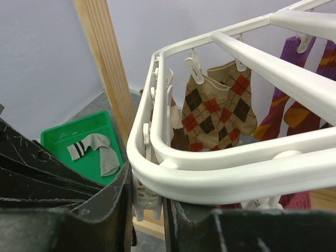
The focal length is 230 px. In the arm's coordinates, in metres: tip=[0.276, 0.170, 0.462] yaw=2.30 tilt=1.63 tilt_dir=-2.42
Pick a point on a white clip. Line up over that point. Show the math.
White clip: pixel (148, 200)
Spot straight below the gripper: (148, 169)
Offset right in the picture ≈ 0.002 m
Offset up in the picture ≈ -0.027 m
Picture right, in the arm's axes = (cos(yaw), sin(yaw)) = (cos(2.30), sin(2.30)) = (-0.666, 0.746)
Picture up, in the arm's axes = (-sin(yaw), cos(yaw)) = (-0.746, -0.666)
Move = offset right × picture right + offset up × picture up = 0.002 × (-0.666, 0.746) + (-0.027) × (-0.746, -0.666) = (0.019, 0.019) m
Goal = tip + move = (0.276, 0.170) + (0.019, 0.019) = (0.295, 0.189) m
Length of the move = √(0.019² + 0.019²) = 0.027 m
Lined up before moving (within 0.02 m)? 0.027 ≥ 0.02, so no
